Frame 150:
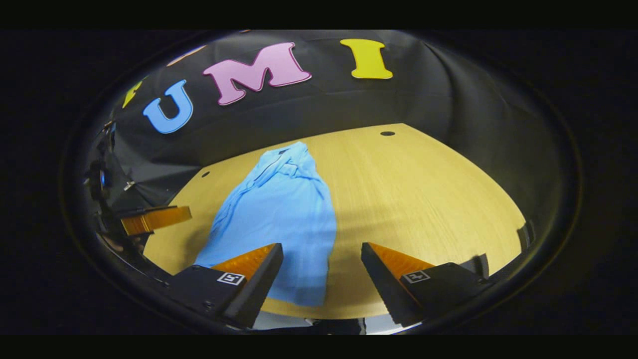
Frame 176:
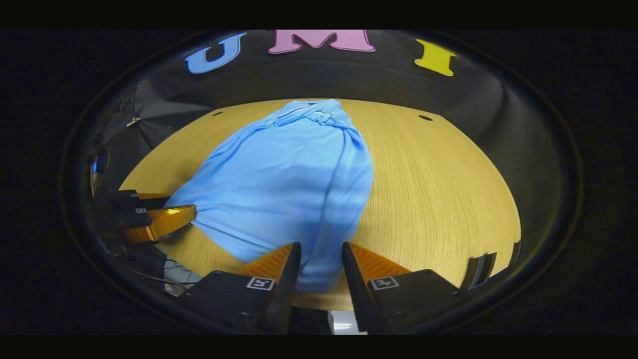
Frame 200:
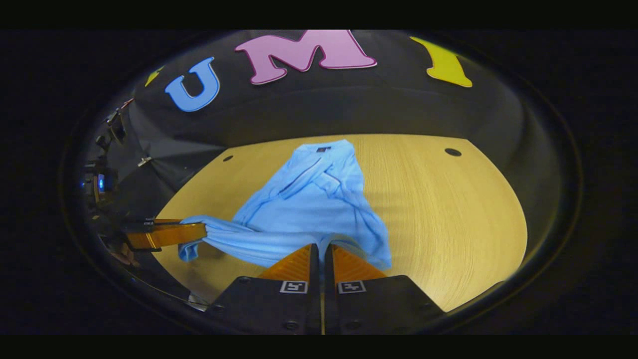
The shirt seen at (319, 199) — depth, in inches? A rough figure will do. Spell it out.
Twelve inches

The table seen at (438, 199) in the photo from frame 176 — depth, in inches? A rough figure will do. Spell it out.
Seven inches

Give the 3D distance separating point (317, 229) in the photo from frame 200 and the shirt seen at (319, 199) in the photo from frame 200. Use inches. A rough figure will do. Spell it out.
Three inches

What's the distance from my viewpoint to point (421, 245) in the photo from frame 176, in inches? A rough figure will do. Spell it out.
Five inches

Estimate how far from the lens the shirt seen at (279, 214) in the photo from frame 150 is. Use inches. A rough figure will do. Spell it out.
Eleven inches

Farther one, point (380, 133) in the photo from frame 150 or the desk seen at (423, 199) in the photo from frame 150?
Point (380, 133) in the photo from frame 150

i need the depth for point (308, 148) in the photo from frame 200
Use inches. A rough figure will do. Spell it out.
Twenty inches

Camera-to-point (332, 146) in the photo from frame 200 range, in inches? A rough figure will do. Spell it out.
Nineteen inches

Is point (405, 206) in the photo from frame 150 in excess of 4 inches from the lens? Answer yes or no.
Yes

